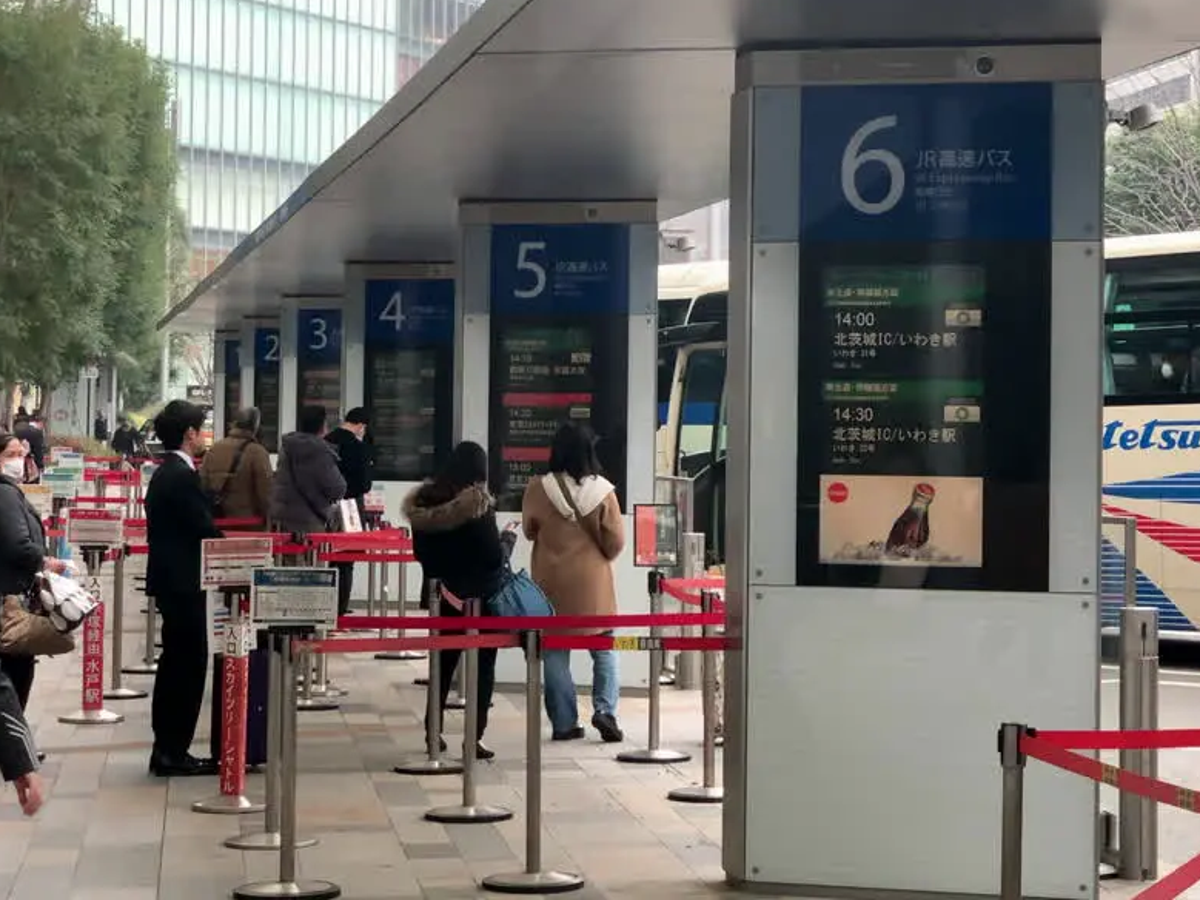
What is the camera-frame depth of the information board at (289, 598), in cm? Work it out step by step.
Edge pixels: (250, 597), (337, 597)
Physical size across the view ≈ 33.0 cm
Size in the image = 337 - 250 = 87 px
Focal length ≈ 2510 px
Distance from the camera = focal length * physical size / size in the image = 2510 * 33.0 / 87 = 952.1 cm
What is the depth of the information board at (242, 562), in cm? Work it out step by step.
Edge pixels: (201, 561), (274, 561)
Physical size across the view ≈ 32.9 cm
Size in the image = 274 - 201 = 73 px
Distance from the camera = focal length * physical size / size in the image = 2510 * 32.9 / 73 = 1131.2 cm
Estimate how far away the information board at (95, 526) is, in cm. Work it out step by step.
Edge pixels: (66, 528), (123, 528)
Physical size across the view ≈ 34.8 cm
Size in the image = 123 - 66 = 57 px
Distance from the camera = focal length * physical size / size in the image = 2510 * 34.8 / 57 = 1532.4 cm
